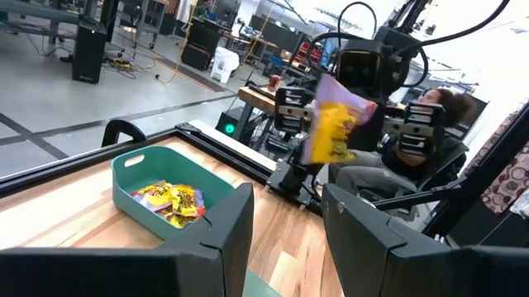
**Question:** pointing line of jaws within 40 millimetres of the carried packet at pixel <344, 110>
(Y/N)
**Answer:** N

